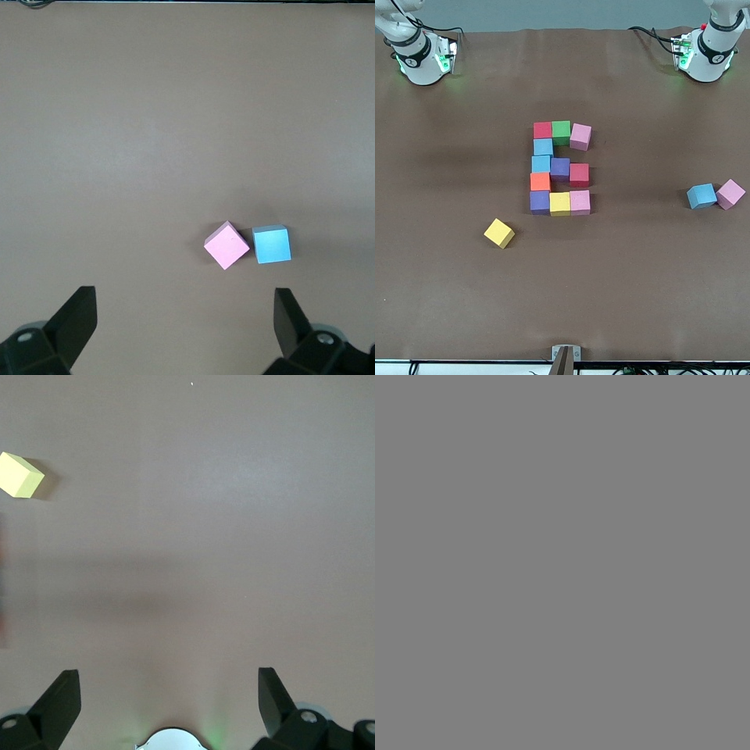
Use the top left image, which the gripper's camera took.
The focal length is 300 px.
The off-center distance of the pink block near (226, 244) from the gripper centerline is 5 cm right.
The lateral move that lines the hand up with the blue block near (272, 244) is 14 cm right.
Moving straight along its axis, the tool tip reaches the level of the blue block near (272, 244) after 39 cm.
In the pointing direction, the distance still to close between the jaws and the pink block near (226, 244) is 40 cm.
